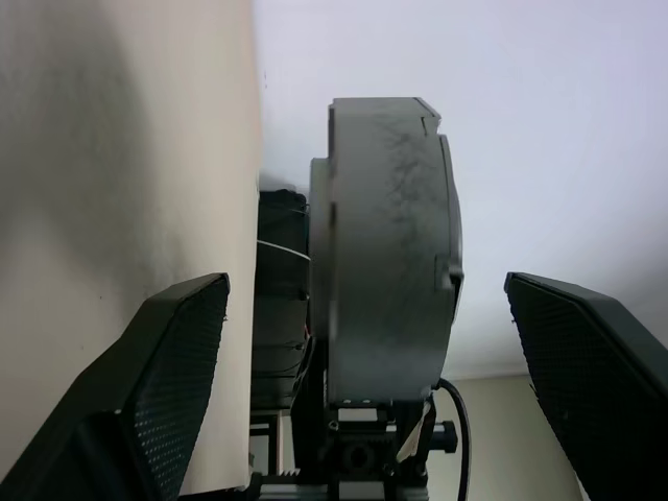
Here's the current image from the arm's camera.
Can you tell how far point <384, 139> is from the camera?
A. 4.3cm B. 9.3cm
B
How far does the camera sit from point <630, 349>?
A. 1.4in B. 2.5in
B
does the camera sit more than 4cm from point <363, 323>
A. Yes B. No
A
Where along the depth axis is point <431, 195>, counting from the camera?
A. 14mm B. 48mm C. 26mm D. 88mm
D
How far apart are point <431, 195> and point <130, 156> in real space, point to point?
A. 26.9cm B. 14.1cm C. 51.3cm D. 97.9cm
B
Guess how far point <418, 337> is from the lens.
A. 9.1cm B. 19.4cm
A
